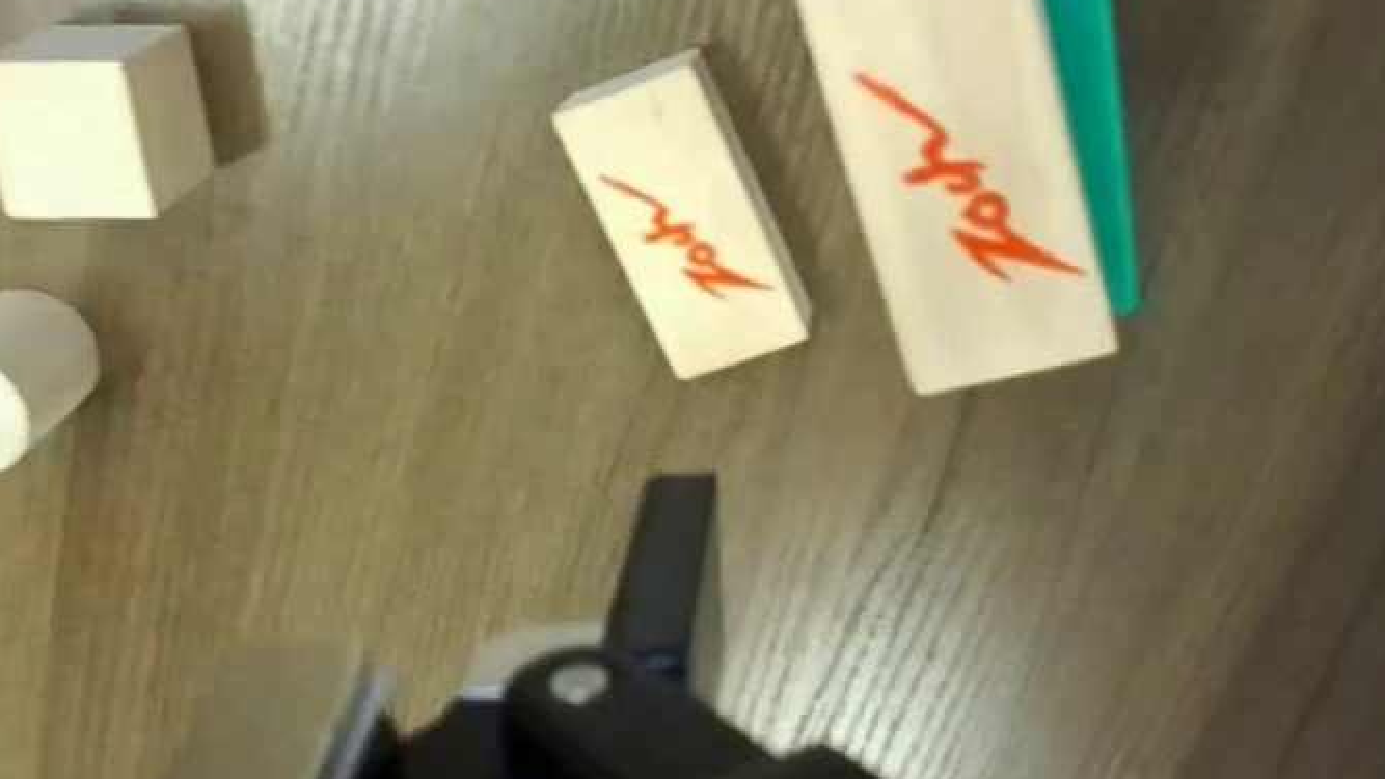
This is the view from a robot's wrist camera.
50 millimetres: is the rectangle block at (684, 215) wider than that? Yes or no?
no
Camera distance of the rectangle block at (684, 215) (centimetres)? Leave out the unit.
29.2
